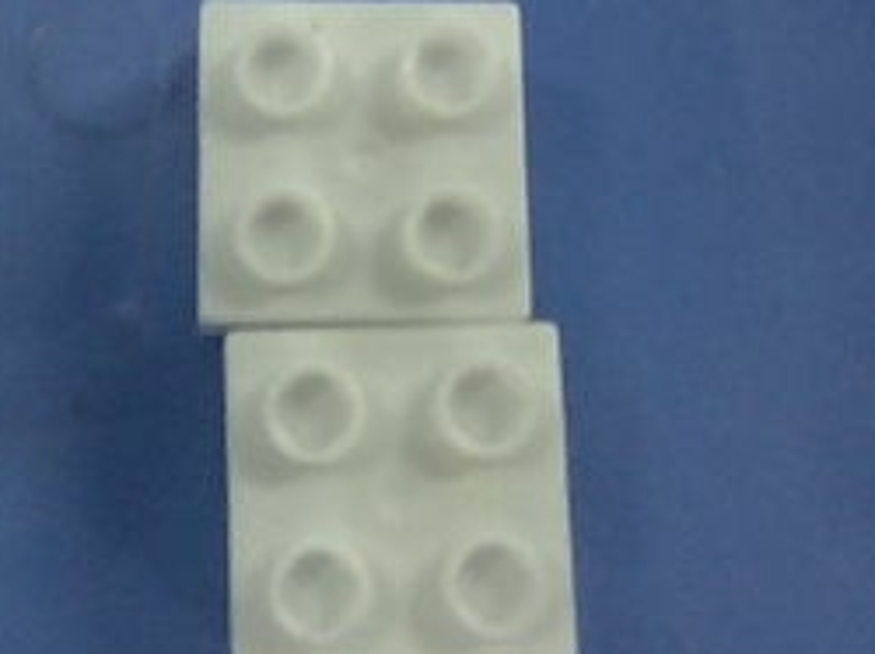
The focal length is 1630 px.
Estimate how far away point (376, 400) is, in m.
0.15
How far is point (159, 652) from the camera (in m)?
0.17
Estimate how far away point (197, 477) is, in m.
0.17
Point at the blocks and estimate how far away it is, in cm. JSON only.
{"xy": [383, 340], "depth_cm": 15.3}
